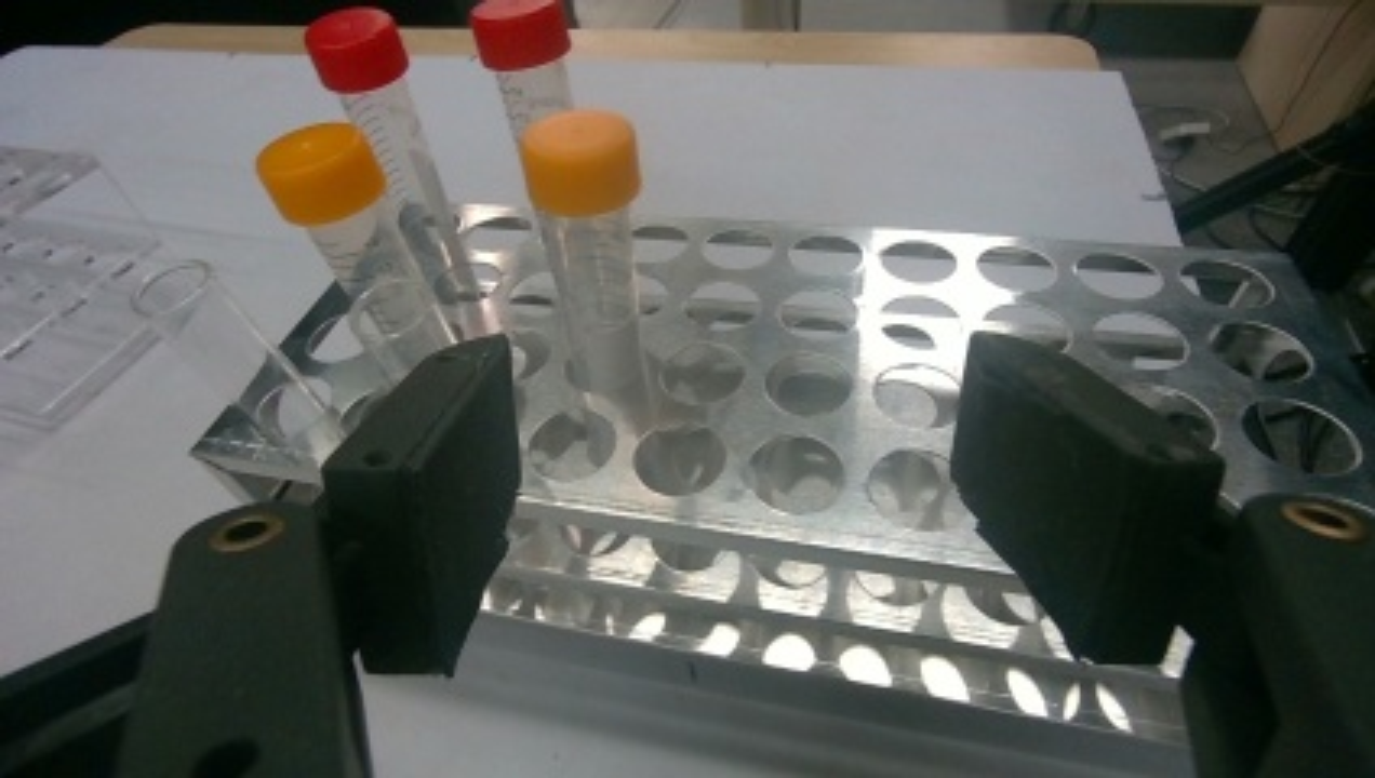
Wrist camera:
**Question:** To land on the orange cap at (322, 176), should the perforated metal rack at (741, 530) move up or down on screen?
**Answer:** up

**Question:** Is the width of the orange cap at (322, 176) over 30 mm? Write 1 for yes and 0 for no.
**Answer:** 0

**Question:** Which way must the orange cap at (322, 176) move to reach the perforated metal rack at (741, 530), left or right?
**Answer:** right

